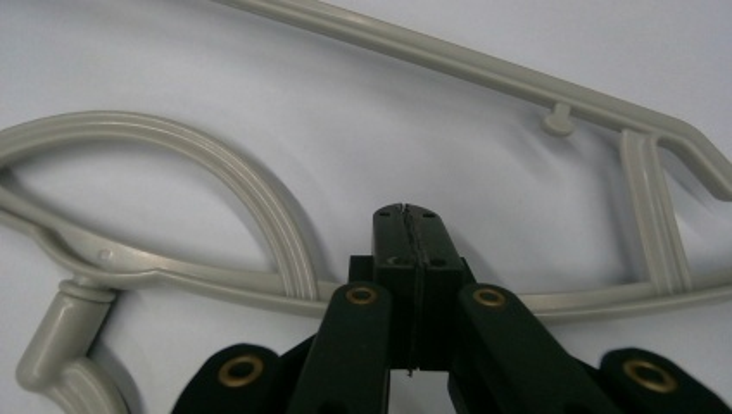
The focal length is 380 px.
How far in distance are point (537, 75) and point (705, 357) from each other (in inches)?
3.48

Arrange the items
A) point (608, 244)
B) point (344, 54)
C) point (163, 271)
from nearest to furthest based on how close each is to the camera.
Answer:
point (163, 271)
point (608, 244)
point (344, 54)

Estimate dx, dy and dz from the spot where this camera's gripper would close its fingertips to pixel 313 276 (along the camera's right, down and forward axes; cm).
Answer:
(-2.2, 1.0, -1.4)

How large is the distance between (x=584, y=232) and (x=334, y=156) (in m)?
0.086

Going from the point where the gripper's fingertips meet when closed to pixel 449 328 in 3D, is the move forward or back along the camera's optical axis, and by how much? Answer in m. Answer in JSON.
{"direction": "back", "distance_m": 0.039}

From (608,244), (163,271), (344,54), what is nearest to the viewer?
(163,271)

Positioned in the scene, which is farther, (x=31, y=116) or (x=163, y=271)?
(x=31, y=116)

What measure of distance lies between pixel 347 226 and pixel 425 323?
0.176ft

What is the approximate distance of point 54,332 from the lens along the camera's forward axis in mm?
100

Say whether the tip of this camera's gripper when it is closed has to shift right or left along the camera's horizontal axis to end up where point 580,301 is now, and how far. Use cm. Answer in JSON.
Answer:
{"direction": "right", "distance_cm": 4.7}

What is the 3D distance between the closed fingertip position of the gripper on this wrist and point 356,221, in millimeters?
15

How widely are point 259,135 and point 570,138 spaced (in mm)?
109

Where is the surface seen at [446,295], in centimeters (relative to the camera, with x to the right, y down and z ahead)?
(1.6, 1.7, 7.2)

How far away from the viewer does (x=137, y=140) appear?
123mm

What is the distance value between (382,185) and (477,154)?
3.5cm

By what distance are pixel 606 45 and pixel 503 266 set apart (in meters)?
0.099

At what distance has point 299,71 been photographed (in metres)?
0.139

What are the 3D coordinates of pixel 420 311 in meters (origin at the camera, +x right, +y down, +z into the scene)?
(0.011, 0.020, 0.073)

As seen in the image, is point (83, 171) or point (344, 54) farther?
point (344, 54)

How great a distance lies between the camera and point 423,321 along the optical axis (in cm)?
7.3

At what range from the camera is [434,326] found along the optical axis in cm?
7.3

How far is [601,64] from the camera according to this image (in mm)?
141

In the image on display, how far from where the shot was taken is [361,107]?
0.135 m

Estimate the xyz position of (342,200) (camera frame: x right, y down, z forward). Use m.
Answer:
(-0.007, -0.002, 0.124)

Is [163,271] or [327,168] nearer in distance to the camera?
[163,271]

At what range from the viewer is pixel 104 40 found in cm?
14.4

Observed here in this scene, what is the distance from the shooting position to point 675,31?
146 mm
